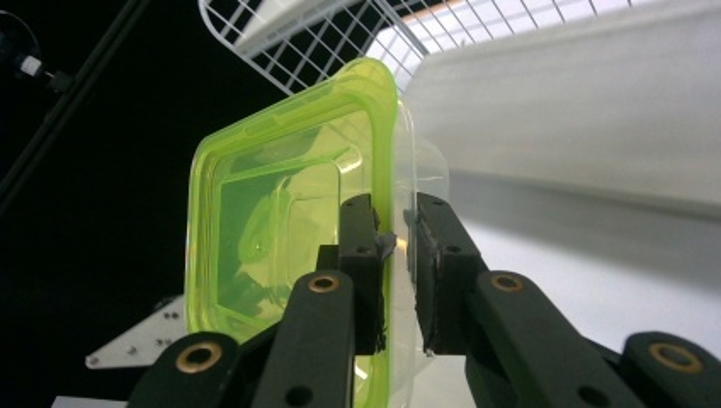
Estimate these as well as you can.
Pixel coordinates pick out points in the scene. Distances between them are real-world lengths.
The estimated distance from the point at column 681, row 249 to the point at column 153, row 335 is 36 cm.
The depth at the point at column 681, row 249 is 20 cm.
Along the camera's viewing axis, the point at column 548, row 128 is 28 cm out.
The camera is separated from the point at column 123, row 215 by 106 cm.
